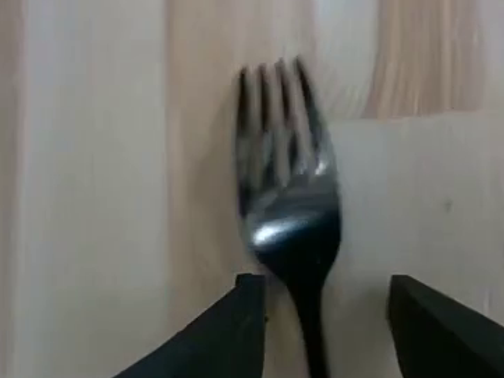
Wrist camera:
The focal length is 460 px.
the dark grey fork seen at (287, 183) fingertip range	0.030 m
